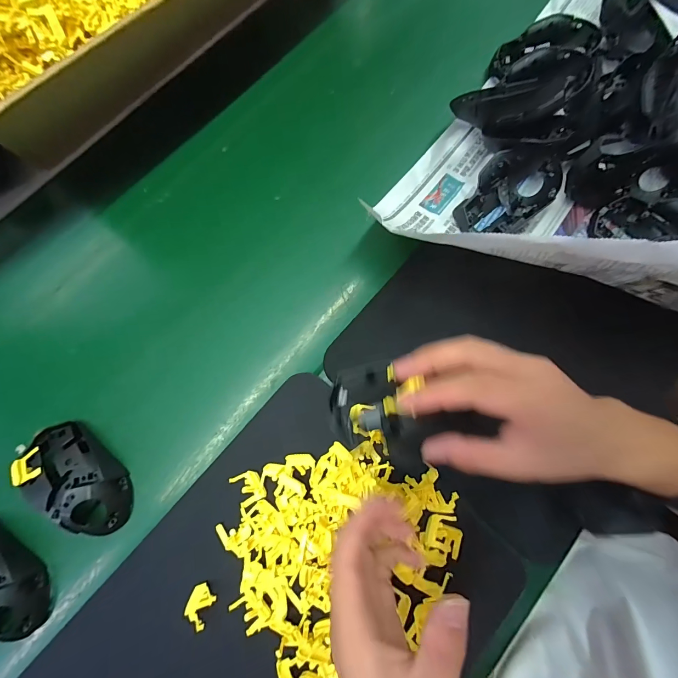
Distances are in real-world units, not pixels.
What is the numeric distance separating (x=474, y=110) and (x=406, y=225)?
0.151 m

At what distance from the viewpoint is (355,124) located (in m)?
0.420

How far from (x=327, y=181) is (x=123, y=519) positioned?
0.416 metres

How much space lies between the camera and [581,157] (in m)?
0.345

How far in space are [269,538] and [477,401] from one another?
23.0 centimetres

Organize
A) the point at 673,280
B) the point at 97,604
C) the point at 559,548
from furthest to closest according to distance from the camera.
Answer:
1. the point at 559,548
2. the point at 97,604
3. the point at 673,280

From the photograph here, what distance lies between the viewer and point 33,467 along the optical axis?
30.1 centimetres

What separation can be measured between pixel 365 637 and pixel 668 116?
0.557 meters

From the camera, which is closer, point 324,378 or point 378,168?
point 324,378

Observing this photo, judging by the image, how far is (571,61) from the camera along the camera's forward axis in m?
0.368

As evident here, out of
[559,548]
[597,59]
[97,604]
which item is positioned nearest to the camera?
[97,604]

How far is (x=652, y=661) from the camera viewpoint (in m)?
0.222

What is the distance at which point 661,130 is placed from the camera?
357 millimetres

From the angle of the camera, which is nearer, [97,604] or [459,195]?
[97,604]

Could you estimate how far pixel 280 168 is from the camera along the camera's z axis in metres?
0.397

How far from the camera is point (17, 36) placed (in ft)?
1.048

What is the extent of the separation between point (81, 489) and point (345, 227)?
37.2cm

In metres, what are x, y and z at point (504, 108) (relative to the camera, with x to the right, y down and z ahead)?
(0.180, -0.249, 0.353)

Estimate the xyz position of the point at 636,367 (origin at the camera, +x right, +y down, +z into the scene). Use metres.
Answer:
(0.390, 0.037, 0.427)

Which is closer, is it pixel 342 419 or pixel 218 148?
pixel 342 419

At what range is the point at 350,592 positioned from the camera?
0.607ft

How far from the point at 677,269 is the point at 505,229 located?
0.146 metres

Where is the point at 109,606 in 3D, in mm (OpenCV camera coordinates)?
(-204, 237, 289)
